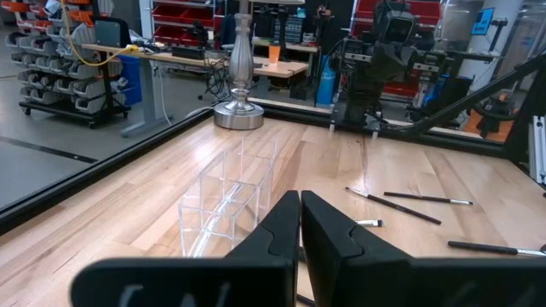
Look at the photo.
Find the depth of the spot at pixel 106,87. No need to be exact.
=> It's about 277 cm away.
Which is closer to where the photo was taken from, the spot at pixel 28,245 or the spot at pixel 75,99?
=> That's the spot at pixel 28,245.
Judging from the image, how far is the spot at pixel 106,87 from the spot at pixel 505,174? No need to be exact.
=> The distance is about 315 cm.
